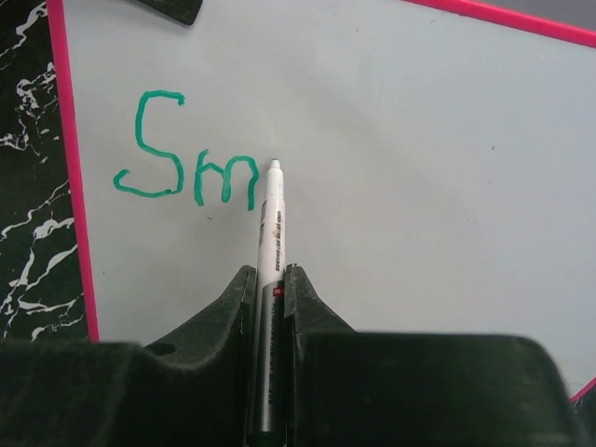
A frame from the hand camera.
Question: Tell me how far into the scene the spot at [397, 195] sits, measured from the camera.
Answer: Around 8.6in

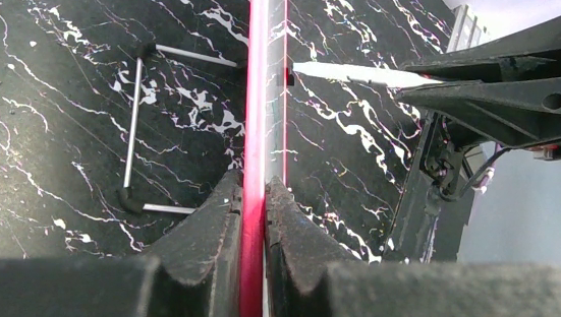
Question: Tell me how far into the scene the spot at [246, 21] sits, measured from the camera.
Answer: Around 18.8in

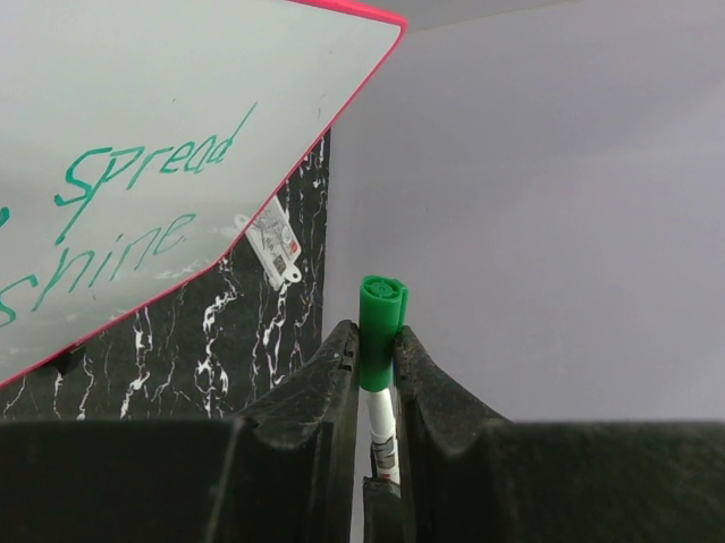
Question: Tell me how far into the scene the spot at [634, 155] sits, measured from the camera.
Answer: Around 24.5in

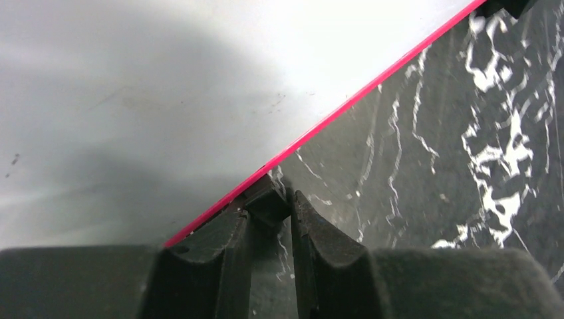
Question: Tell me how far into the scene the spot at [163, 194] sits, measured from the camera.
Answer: Around 5.8in

